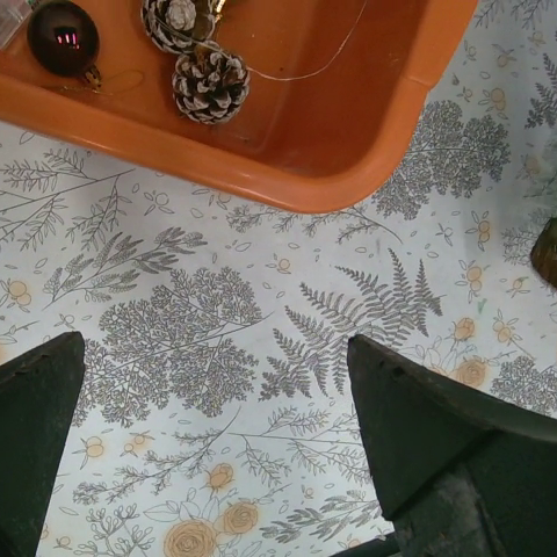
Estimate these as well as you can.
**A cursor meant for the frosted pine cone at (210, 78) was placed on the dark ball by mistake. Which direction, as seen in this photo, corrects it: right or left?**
right

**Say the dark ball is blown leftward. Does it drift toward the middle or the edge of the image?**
the edge

